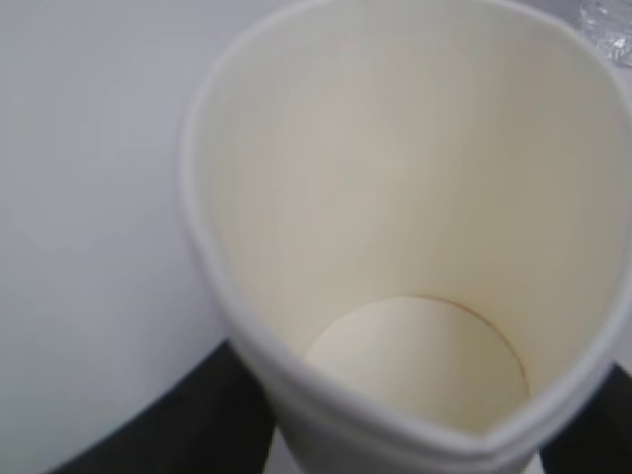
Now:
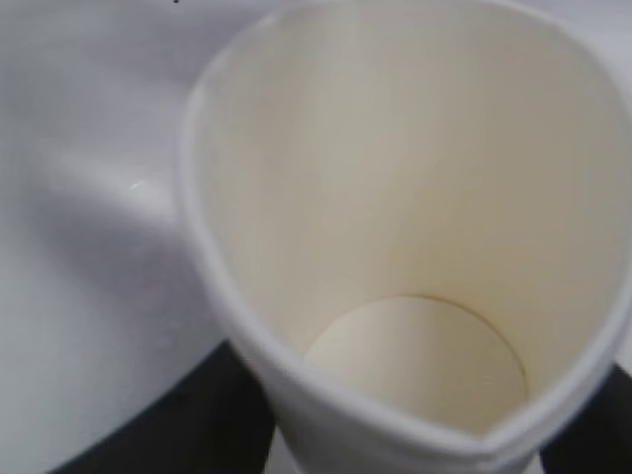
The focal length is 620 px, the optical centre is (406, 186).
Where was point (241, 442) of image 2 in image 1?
on the gripper
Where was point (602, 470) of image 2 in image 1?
on the gripper
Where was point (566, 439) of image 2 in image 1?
on the gripper
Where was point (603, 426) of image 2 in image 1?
on the gripper
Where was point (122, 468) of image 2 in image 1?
on the gripper
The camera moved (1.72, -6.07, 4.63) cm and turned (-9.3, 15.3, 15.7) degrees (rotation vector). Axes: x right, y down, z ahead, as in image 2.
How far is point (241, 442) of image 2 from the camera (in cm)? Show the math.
Same point in image 1: it moves with the camera, so can't triangulate
Estimated depth ≈ 7.7 cm
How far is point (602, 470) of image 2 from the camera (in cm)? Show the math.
Same point in image 1: it moves with the camera, so can't triangulate
Estimated depth ≈ 7.6 cm
